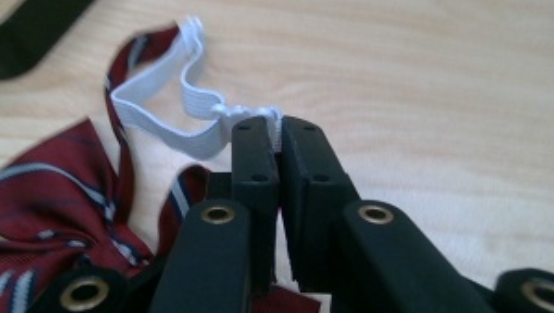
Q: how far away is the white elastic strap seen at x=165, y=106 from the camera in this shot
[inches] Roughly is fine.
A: 7 inches
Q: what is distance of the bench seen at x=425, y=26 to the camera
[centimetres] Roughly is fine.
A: 20 centimetres
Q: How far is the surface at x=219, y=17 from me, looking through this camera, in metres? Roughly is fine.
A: 0.20 metres
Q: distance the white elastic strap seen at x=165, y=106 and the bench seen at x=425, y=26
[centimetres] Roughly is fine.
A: 13 centimetres
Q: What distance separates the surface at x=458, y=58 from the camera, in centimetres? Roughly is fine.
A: 19 centimetres
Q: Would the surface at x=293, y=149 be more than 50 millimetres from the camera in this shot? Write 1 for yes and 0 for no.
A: 1
